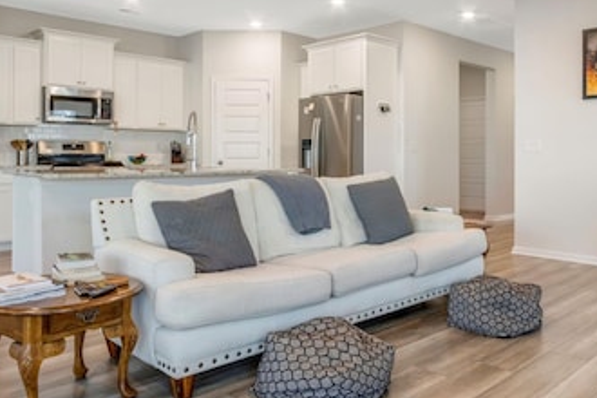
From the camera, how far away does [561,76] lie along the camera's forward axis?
4.86m

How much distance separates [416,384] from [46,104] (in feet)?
18.6

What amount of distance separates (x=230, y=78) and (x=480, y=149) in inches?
154

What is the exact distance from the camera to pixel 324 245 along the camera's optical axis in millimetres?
3567

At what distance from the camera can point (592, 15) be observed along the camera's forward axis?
458 cm

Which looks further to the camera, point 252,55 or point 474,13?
point 252,55

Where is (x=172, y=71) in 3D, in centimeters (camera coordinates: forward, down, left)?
(760, -174, 165)

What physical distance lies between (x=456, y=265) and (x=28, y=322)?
2.52m

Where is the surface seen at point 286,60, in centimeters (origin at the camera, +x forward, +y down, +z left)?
(735, -188, 14)

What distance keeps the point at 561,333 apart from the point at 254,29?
5626mm

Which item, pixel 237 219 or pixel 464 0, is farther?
pixel 464 0

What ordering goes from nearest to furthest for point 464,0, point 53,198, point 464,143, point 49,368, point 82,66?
1. point 49,368
2. point 53,198
3. point 464,0
4. point 82,66
5. point 464,143

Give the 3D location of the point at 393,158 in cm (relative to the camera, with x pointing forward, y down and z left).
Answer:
(650, -50, -116)

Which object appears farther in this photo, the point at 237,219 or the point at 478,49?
the point at 478,49

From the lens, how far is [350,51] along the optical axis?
20.9ft

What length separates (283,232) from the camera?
346 centimetres

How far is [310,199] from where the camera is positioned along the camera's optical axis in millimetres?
3512

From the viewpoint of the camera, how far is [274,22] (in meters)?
6.81

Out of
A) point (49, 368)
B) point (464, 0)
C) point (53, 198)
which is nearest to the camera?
point (49, 368)

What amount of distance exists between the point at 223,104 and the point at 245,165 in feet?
2.83

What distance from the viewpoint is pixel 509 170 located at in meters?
8.20

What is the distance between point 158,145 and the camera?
25.7 ft

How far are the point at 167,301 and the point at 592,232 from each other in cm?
396
